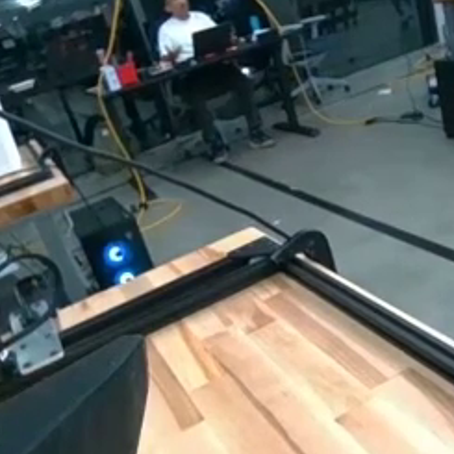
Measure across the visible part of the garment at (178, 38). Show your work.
True span ≈ 36.5 cm
Opposite edges: (167, 54), (197, 12)
Span in the image = √((197 − 167)² + (54 − 12)²) = 52 px
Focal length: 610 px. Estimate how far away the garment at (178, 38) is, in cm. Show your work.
Depth = focal length × true span ÷ span in the image = 610 × 36.5 ÷ 52 = 428.2 cm
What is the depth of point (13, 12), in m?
4.446
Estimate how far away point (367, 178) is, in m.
3.573
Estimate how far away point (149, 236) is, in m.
3.534
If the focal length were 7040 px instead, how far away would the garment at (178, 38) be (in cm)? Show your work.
Depth = focal length × true span ÷ span in the image = 7040 × 36.5 ÷ 52 = 4941.5 cm
